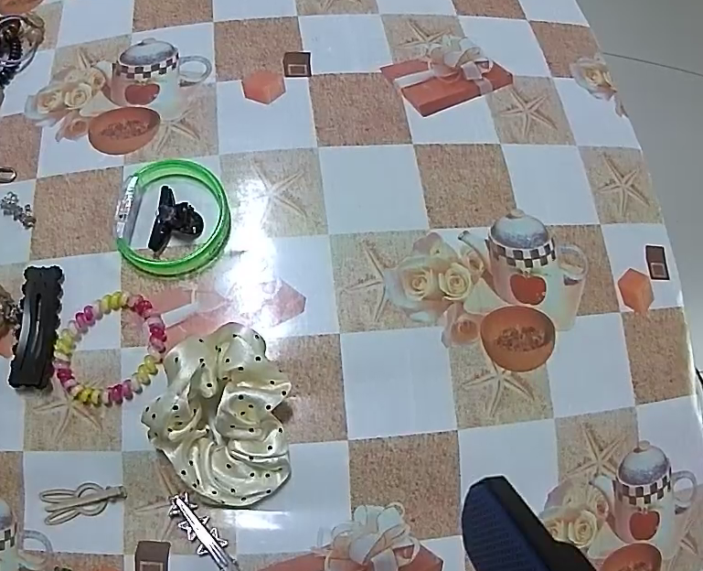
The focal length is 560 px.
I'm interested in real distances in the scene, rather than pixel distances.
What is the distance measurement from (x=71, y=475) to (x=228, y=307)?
0.141m

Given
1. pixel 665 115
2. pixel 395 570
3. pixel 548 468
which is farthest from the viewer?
pixel 665 115

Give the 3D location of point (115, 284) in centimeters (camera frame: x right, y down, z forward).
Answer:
(-14.7, -0.2, 33.1)

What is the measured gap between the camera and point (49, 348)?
30.7 centimetres

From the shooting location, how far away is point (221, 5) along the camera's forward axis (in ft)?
1.348

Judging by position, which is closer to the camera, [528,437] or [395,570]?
[395,570]

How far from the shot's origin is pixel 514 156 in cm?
39.1

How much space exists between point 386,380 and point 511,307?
0.096 meters

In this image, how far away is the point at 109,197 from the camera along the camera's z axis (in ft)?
1.144

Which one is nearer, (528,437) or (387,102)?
(528,437)

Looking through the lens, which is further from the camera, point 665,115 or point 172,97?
point 665,115

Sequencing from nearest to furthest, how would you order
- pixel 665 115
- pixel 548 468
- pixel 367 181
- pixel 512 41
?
1. pixel 548 468
2. pixel 367 181
3. pixel 512 41
4. pixel 665 115

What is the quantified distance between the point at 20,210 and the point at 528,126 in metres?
0.374

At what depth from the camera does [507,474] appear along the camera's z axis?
320 mm

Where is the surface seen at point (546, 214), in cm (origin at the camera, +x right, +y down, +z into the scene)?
(13.9, -5.0, 37.9)

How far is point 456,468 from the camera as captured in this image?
319 mm

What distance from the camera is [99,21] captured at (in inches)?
15.67

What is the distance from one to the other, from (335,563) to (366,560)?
1.8 centimetres

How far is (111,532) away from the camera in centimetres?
28.3

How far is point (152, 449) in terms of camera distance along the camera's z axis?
30.2 cm

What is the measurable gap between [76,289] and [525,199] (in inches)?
12.16

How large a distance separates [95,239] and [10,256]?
0.064 meters

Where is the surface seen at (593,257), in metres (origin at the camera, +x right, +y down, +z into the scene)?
(0.173, -0.021, 0.372)
